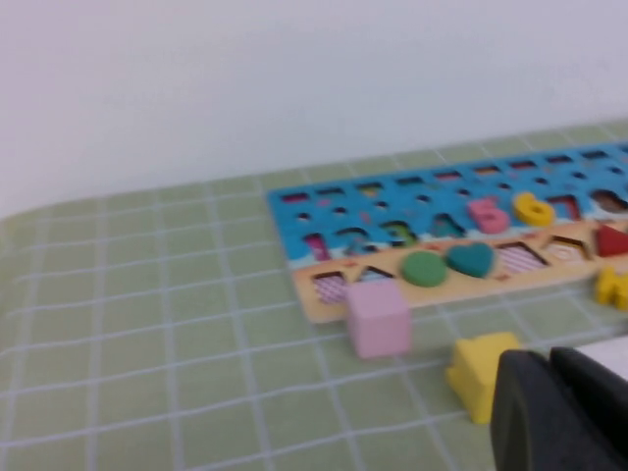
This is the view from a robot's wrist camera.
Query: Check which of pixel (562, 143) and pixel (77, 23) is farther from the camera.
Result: Pixel (562, 143).
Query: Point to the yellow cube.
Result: (483, 373)
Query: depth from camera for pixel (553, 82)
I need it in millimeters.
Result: 645 millimetres.
